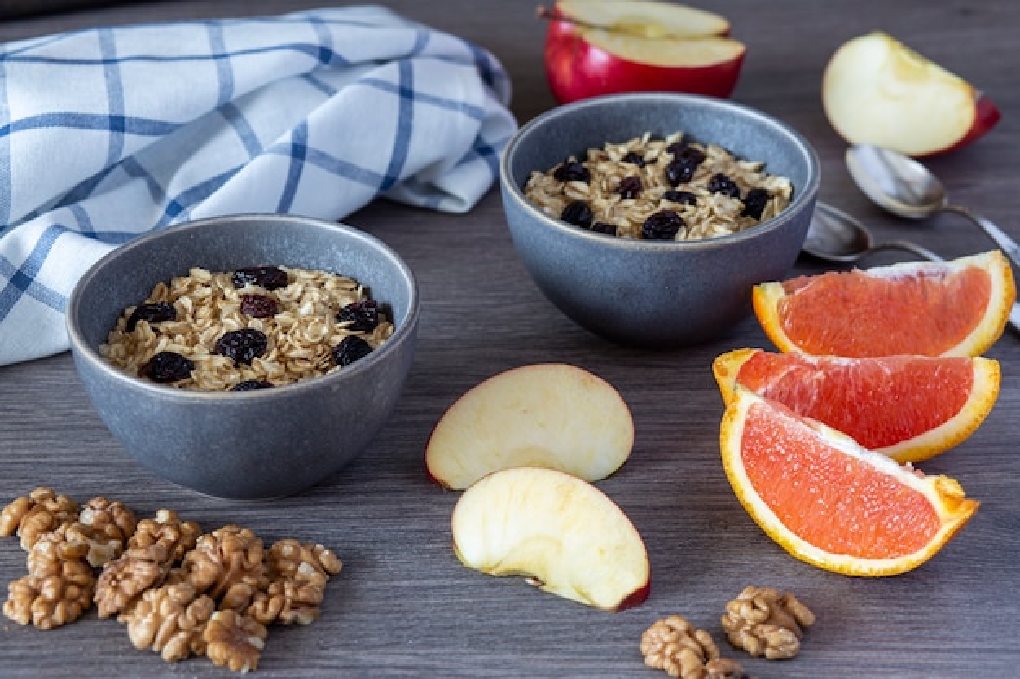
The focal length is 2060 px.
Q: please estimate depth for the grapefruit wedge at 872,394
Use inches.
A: 27.9 in
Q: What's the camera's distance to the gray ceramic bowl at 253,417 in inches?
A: 25.6 in
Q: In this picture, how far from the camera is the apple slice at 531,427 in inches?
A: 28.0 in
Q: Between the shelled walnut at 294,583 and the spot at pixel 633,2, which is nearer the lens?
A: the shelled walnut at 294,583
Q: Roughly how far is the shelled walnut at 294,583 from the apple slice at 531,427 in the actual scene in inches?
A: 4.3 in
